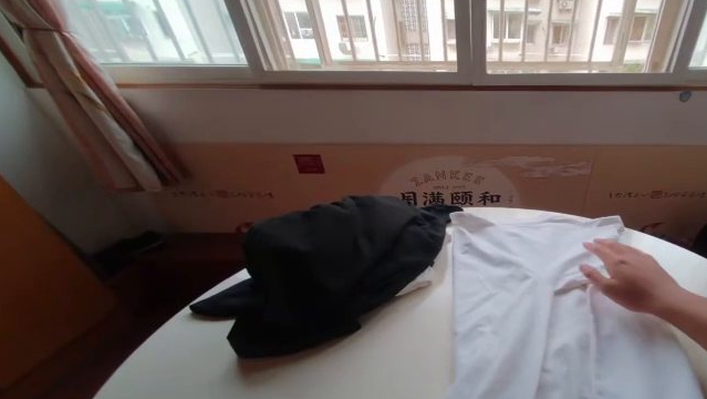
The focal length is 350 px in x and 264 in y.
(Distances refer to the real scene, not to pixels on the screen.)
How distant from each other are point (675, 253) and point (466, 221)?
15.14 inches

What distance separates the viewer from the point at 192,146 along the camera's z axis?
1.70 m

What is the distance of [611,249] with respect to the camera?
390 millimetres

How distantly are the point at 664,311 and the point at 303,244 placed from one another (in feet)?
1.35

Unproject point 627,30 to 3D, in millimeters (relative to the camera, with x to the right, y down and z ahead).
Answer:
(1174, -1016, 1326)

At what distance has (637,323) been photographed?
0.32 m

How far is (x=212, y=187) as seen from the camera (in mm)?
1761

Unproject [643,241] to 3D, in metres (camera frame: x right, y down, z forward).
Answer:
(0.513, 0.098, 0.511)

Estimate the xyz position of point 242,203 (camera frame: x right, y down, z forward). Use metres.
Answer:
(-0.439, 0.032, 1.797)

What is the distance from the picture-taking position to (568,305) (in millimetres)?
381

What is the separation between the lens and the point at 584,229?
21.67 inches

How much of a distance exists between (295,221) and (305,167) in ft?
3.74

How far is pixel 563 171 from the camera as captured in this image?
4.113ft

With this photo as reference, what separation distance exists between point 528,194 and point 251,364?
126.5 cm

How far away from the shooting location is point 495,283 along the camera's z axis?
1.511ft

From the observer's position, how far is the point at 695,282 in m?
0.39
